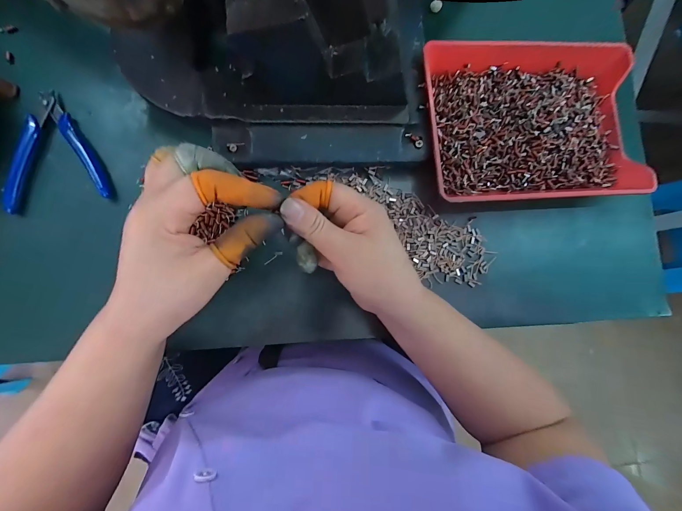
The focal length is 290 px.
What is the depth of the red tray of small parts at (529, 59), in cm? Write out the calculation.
Edge pixels: (435, 171), (654, 171)
Real span: about 24.3 cm
Span in the image = 654 - 435 = 219 px
Depth = focal length * real span / span in the image = 290 * 24.3 / 219 = 32.2 cm
